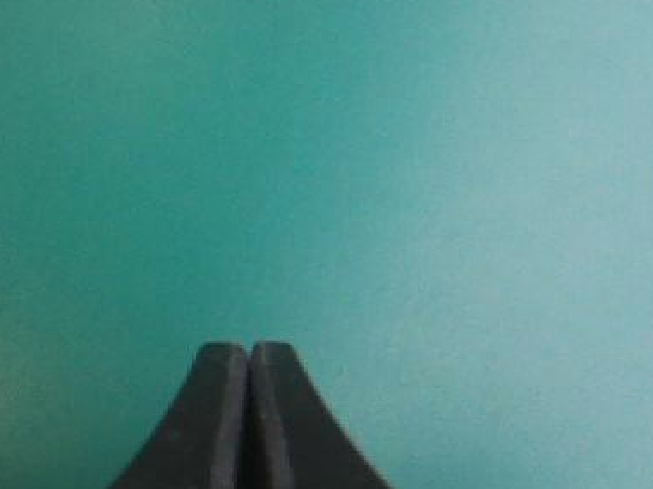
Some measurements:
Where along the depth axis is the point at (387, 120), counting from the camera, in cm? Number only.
33.8
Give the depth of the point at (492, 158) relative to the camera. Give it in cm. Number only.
32.7
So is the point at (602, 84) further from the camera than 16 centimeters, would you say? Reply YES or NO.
YES.
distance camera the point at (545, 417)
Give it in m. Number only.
0.302
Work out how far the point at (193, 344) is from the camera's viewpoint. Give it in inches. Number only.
13.0
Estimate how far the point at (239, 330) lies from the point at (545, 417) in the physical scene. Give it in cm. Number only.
11.2
